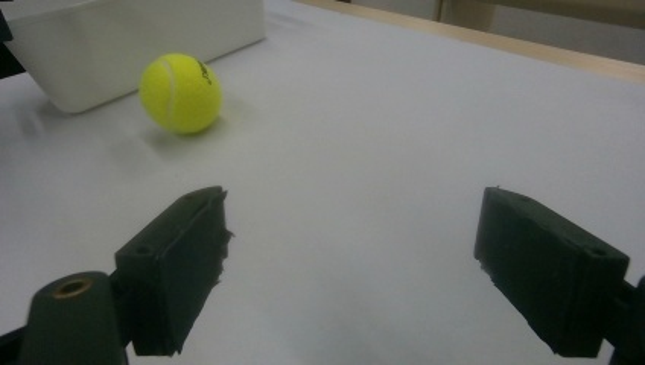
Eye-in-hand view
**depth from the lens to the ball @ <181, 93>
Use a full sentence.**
From where the picture was taken, the ball @ <181, 93> is about 0.262 m away.

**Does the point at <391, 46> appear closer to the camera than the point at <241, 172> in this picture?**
No.

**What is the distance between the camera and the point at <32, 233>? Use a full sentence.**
Relative to the camera, the point at <32, 233> sits at a depth of 0.231 m.

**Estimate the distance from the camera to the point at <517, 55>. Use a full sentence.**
The point at <517, 55> appears at a camera distance of 0.370 m.

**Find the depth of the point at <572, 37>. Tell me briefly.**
The depth of the point at <572, 37> is 1.890 m.

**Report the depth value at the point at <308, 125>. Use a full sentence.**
Looking through the camera, the point at <308, 125> is about 0.300 m away.

